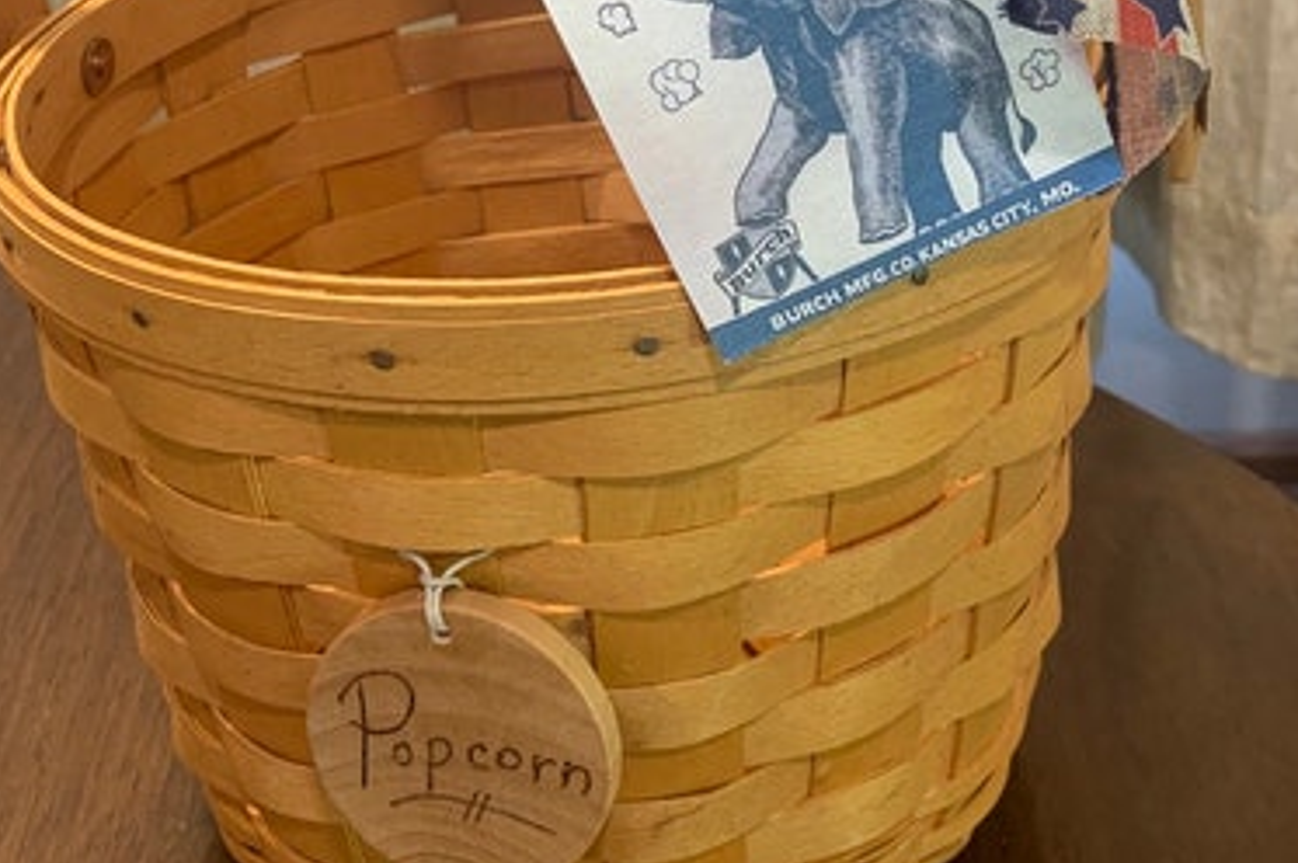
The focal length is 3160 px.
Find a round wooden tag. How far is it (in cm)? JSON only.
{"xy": [464, 742], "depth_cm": 59.6}
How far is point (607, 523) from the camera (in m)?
0.579
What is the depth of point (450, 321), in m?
0.555
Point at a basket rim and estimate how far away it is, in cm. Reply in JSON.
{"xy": [405, 314], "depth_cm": 55.7}
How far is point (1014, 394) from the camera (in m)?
0.616
